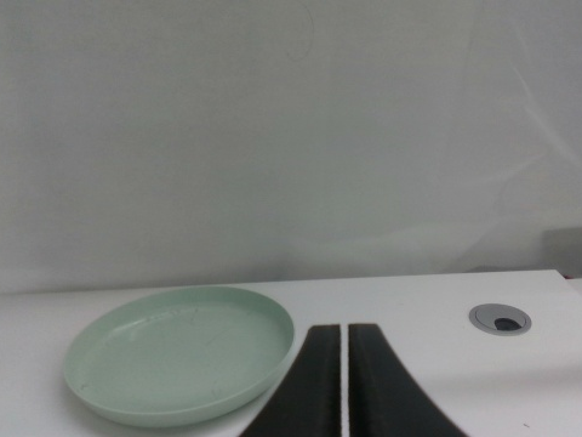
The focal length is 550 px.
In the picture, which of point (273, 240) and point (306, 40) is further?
point (273, 240)

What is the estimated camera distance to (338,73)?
555mm

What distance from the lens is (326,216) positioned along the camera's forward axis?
2.003 ft

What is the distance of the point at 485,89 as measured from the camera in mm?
578

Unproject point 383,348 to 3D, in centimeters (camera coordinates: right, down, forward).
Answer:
(1.7, 2.4, 10.1)

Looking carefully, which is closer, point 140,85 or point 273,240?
point 140,85

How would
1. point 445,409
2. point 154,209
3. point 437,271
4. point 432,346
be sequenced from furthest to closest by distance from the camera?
point 437,271 > point 154,209 > point 432,346 > point 445,409

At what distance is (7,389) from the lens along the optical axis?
43.9 centimetres

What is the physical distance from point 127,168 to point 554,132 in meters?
0.467

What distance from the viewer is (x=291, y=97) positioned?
56.1cm

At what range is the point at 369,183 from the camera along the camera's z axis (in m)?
0.601

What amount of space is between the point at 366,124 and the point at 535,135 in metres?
0.195

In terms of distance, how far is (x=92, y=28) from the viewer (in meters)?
0.526

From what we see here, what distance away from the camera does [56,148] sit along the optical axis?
562 mm

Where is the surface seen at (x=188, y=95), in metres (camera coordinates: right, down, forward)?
(-0.102, -0.123, 0.553)

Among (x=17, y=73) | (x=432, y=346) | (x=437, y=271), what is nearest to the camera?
(x=432, y=346)

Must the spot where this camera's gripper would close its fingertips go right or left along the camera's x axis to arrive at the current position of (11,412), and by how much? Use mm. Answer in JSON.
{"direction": "left", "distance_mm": 218}

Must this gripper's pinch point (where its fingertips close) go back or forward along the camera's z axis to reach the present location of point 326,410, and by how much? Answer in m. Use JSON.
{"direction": "back", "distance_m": 0.037}

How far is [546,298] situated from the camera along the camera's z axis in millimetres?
551

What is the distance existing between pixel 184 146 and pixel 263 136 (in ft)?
0.267

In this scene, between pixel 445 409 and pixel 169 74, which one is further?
pixel 169 74

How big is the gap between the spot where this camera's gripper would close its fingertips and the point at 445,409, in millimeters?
313

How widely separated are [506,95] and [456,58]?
0.072 metres

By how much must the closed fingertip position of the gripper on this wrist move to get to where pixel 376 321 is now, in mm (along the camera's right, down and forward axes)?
(68, 65, 401)

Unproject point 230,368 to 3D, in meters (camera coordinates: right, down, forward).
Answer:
(-0.049, 0.123, 0.452)

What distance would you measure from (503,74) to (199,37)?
0.317 m

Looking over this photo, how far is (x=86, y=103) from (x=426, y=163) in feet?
1.168
